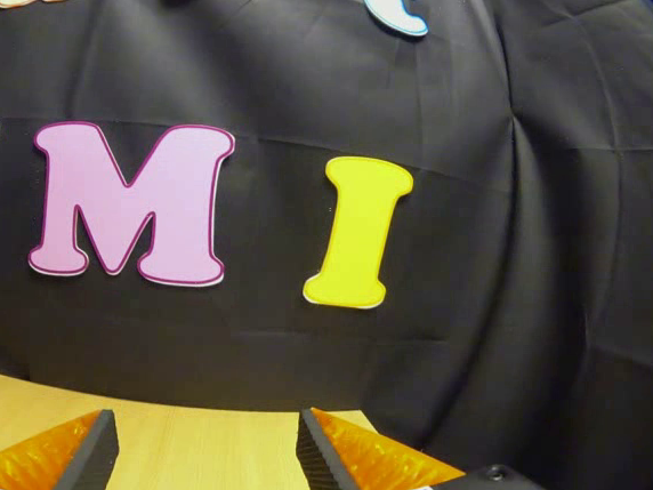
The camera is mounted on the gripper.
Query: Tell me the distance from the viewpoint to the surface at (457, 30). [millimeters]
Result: About 726 millimeters from the camera.
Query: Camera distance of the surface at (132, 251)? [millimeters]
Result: Depth: 567 millimeters.
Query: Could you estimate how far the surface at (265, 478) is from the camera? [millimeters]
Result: It's 459 millimeters away.
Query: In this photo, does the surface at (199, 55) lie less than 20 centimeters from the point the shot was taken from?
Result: no
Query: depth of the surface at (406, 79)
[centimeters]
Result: 68.7 centimeters, roughly.
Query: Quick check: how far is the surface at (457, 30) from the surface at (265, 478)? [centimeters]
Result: ~110.8 centimeters
